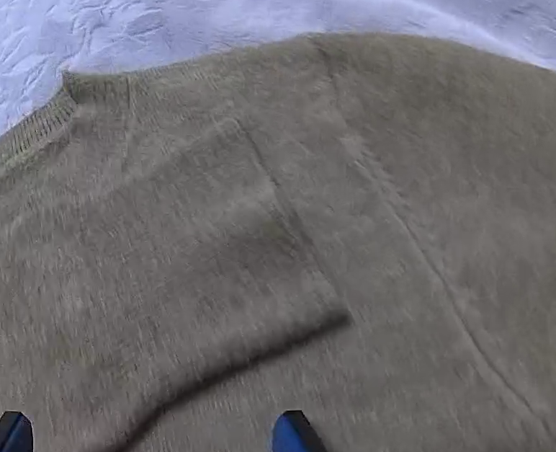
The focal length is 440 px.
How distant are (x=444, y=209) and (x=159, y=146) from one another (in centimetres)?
10.6

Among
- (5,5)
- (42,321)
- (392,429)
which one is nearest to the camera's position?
(392,429)

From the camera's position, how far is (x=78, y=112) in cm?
18.3

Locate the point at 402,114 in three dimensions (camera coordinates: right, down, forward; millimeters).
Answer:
(46, -40, 151)

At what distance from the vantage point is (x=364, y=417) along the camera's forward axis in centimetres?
11.6

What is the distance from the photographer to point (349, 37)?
0.164 m

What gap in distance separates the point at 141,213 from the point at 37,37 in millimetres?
168

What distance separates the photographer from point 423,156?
14.5 cm

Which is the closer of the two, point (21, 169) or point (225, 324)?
point (225, 324)

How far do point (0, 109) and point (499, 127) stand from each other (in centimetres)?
24.6

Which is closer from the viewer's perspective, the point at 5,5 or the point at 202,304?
the point at 202,304

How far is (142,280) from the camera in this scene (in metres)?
0.149

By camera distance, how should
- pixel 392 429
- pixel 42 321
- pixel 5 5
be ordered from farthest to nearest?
pixel 5 5
pixel 42 321
pixel 392 429

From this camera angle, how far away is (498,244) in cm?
12.8

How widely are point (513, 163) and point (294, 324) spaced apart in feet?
0.307

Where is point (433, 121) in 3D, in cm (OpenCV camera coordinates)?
(5.6, -3.8, 14.8)

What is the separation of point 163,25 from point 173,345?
0.158 meters

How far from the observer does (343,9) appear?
0.185 metres

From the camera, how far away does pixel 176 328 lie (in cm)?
13.9

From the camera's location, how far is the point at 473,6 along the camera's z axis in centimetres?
17.4

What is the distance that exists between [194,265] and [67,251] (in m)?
0.056

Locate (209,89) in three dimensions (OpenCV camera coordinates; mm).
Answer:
(-24, -55, 170)

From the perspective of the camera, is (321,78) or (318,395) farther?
(321,78)
